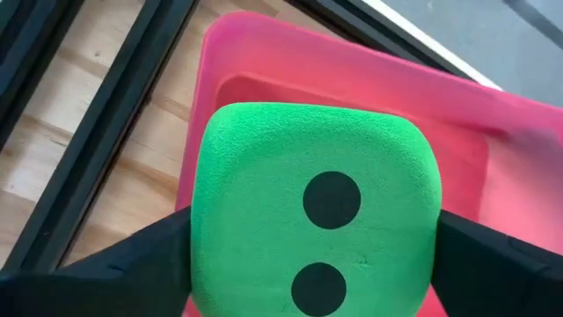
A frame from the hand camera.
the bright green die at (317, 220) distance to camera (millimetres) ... 83
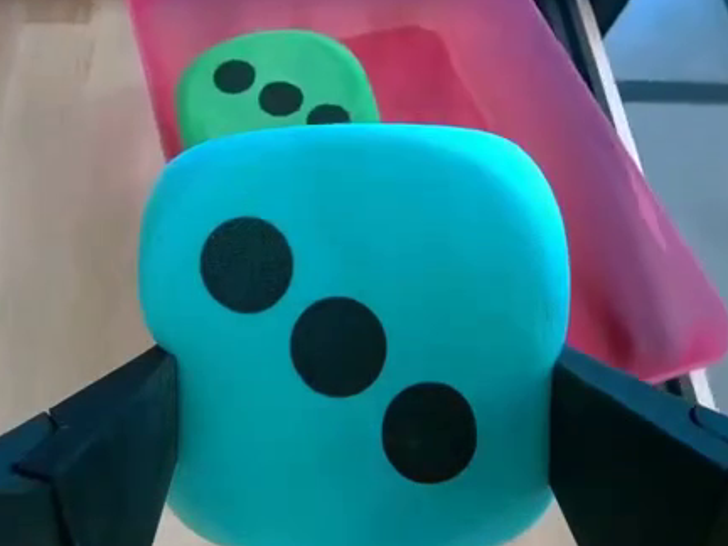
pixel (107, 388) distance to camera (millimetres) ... 79
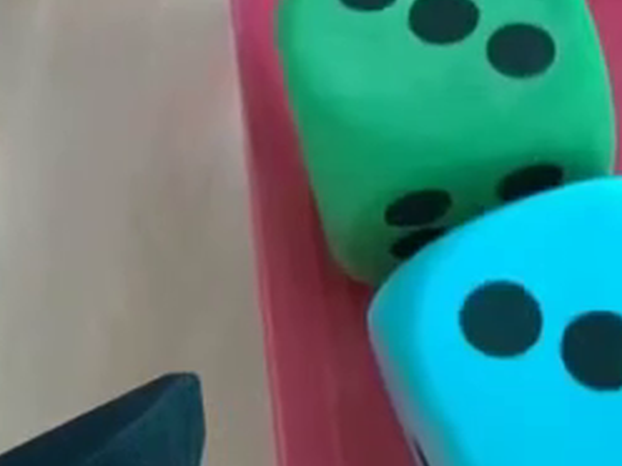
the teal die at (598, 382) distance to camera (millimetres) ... 155
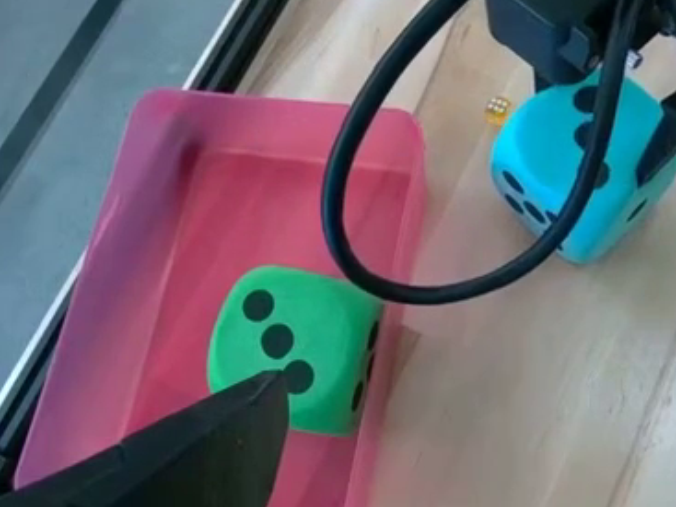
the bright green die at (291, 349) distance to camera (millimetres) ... 307
